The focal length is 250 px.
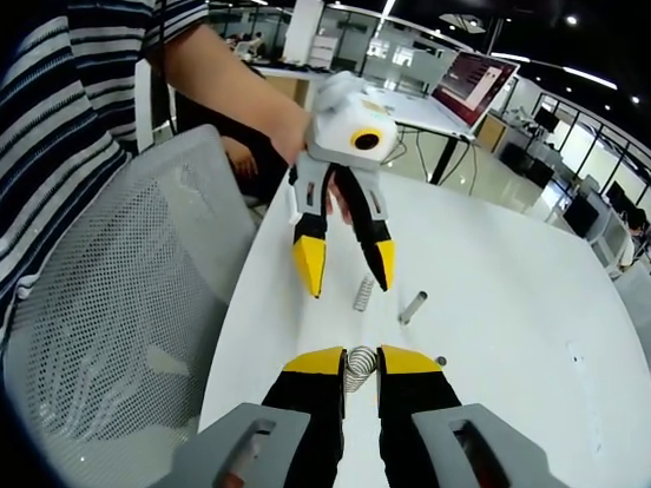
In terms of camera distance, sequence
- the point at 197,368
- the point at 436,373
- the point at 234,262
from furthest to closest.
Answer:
the point at 234,262 > the point at 197,368 > the point at 436,373

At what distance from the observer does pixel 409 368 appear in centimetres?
8.2

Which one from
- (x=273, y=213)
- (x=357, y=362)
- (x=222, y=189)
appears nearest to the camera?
(x=357, y=362)

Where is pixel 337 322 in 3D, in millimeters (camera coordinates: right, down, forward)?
(13, 92, 282)

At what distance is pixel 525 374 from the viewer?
0.239 m

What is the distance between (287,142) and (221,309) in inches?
8.45

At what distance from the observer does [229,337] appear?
24.5cm

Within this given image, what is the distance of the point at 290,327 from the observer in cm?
26.9

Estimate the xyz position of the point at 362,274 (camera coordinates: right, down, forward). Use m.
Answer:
(0.051, 0.042, 0.344)

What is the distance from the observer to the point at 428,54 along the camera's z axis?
3701mm

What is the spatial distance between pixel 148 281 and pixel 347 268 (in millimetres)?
253

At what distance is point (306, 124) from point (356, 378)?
236 millimetres

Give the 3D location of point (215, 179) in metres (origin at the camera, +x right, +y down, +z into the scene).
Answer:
(-0.139, -0.079, 0.284)

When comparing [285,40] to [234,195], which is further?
[285,40]

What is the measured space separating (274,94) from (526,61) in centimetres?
618.7

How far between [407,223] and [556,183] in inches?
212.26

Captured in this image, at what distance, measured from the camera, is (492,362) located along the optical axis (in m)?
0.257

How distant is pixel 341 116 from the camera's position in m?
0.189

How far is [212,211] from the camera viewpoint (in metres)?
0.286

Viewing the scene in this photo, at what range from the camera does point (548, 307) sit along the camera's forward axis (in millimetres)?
341

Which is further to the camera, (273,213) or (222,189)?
(273,213)

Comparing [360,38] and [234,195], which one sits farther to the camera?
[360,38]

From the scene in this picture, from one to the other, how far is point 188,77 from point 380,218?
0.280 meters
